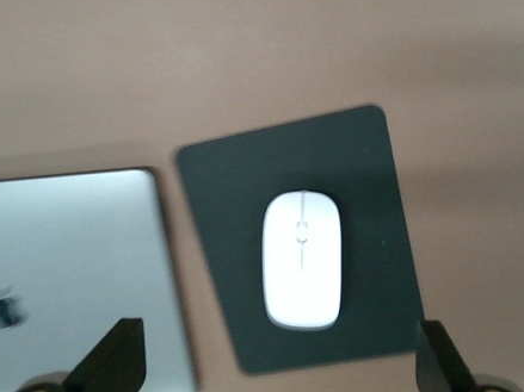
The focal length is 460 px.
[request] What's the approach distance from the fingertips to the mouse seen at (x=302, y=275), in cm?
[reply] 17.9 centimetres
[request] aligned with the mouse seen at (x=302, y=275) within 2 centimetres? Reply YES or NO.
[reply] NO
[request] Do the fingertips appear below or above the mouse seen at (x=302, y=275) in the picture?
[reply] below
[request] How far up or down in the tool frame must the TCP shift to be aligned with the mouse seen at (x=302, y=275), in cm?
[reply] down by 3.3 centimetres
